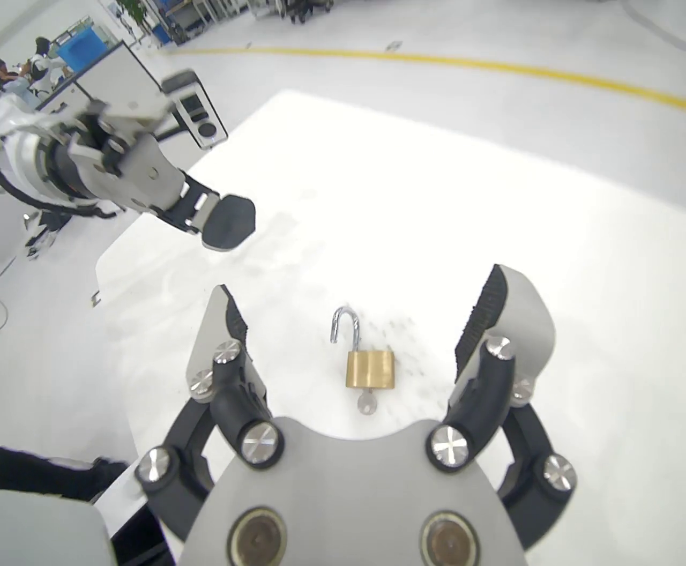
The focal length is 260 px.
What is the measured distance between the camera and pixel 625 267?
0.690 feet

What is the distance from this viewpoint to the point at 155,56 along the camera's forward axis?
4321 mm

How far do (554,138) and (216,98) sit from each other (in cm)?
342.0

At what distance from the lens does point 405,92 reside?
67.95 inches

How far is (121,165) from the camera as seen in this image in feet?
0.59

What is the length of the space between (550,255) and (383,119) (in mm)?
339

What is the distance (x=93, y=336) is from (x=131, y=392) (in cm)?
176.2

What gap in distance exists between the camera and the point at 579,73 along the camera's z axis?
128.9 centimetres

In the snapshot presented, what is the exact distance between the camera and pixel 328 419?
0.773 ft

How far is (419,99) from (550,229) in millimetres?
1772

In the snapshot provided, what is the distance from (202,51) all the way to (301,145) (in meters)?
5.62

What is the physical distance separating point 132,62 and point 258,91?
4.379 ft

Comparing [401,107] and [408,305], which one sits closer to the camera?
[408,305]

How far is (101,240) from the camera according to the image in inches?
82.57

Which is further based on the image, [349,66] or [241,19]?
[241,19]

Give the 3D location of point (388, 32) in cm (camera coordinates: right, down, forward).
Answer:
(41.9, -224.2, 233.0)

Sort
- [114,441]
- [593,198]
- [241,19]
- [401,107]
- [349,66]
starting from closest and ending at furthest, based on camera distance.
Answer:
[593,198] → [114,441] → [401,107] → [349,66] → [241,19]

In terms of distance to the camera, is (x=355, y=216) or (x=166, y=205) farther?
(x=355, y=216)

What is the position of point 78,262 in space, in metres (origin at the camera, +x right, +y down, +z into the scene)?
(-2.335, -0.042, 2.066)

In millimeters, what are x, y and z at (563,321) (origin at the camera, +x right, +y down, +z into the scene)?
(186, 45, 209)

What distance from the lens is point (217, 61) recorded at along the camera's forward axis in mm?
3722

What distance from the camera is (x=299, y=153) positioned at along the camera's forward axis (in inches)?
18.70

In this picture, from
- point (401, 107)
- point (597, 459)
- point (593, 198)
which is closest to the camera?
point (597, 459)
